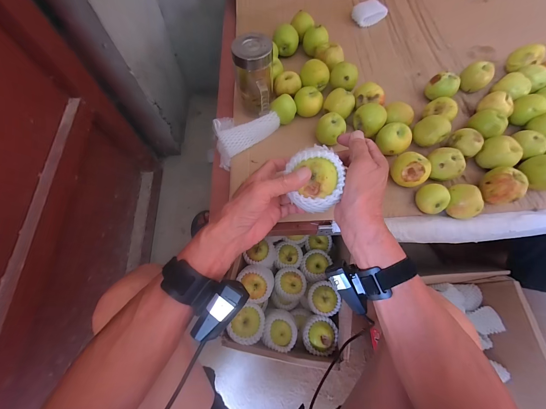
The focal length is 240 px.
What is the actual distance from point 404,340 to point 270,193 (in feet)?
0.71

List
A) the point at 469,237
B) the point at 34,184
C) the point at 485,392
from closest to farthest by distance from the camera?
1. the point at 485,392
2. the point at 469,237
3. the point at 34,184

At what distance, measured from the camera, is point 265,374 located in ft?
2.19

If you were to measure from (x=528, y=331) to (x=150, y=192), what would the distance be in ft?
3.53

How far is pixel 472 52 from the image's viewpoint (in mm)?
606

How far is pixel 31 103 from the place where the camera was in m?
0.46

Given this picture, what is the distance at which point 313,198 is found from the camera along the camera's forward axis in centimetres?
29.2

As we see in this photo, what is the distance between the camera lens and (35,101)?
0.47 m

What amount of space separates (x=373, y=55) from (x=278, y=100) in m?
0.32

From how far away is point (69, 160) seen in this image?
0.51 meters

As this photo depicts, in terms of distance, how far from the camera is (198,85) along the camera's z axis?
0.97 m

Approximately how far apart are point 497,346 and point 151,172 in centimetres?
111.3

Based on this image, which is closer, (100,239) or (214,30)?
(100,239)

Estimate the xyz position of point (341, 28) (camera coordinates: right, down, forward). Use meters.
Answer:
(0.182, -0.472, 0.632)

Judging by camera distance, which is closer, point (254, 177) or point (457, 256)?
point (254, 177)

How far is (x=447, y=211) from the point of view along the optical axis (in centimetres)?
41.2

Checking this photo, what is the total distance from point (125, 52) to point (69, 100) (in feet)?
0.62

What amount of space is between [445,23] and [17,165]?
106.6 centimetres

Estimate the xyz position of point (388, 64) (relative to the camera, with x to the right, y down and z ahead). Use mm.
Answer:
(290, -352, 592)

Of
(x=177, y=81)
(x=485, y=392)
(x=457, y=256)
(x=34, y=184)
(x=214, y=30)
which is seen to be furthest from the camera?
(x=177, y=81)

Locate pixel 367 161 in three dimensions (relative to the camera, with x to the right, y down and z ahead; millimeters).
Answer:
(117, -53, 290)

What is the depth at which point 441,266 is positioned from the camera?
751mm

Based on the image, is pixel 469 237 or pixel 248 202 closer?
pixel 248 202
